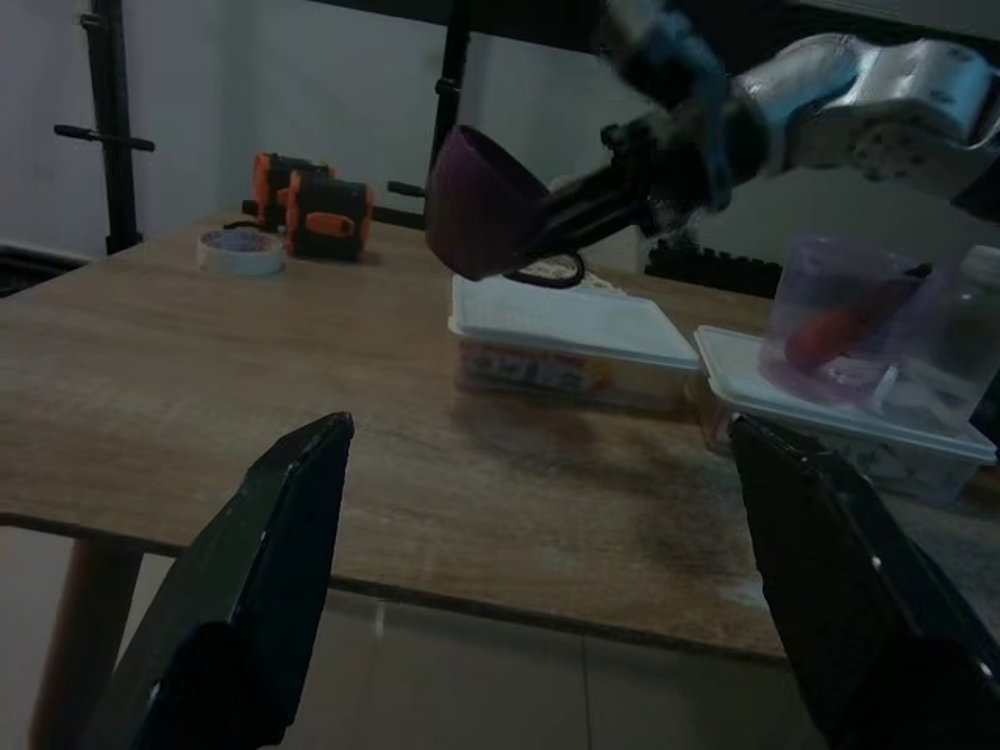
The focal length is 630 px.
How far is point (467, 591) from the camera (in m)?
0.29
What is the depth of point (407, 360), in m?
0.49
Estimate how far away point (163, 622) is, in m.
0.06
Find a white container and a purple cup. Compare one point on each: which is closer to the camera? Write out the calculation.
White container: at (588, 344), depth ~ 46.2 cm
Purple cup: at (485, 199), depth ~ 35.7 cm
Depths: 35.7 < 46.2
Answer: purple cup
